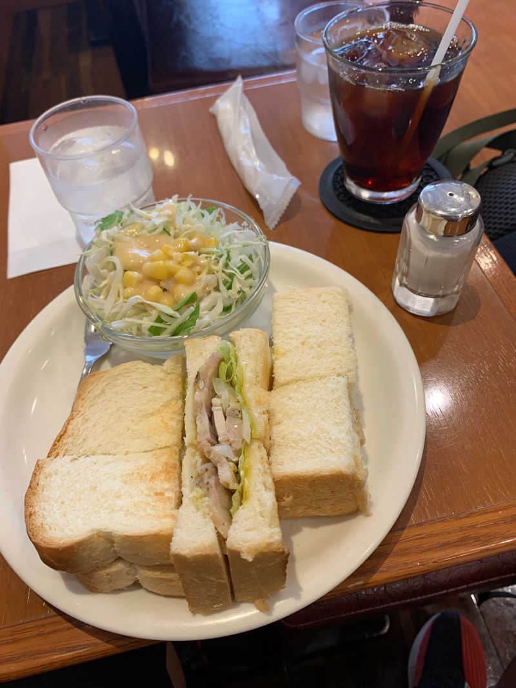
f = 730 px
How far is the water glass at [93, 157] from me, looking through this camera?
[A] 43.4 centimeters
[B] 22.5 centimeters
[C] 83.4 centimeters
[A] 43.4 centimeters

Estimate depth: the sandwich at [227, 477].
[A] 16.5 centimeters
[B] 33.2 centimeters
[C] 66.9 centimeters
[B] 33.2 centimeters

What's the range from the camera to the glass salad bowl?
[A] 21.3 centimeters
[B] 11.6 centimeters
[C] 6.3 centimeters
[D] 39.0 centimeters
[D] 39.0 centimeters

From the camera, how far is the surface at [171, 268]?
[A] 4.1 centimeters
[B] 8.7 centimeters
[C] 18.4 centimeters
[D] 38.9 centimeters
[D] 38.9 centimeters

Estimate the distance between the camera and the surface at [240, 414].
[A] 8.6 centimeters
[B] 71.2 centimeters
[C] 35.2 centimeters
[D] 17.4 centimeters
[C] 35.2 centimeters

